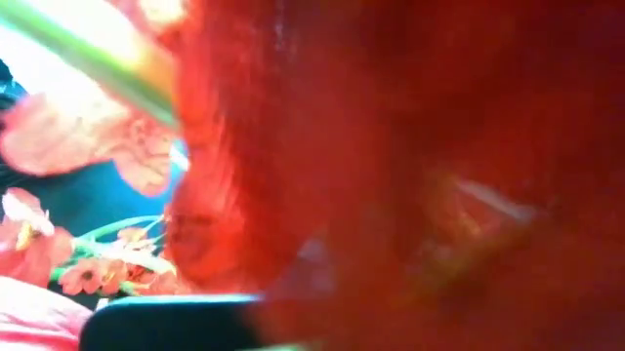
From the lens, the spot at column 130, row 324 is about 3cm away.
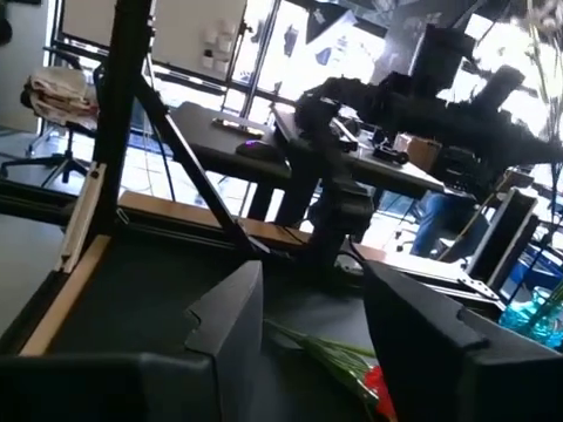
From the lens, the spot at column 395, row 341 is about 8cm away.
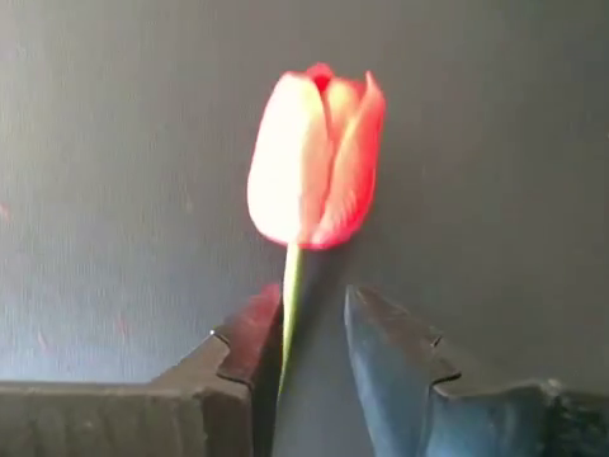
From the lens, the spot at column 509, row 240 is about 12cm away.
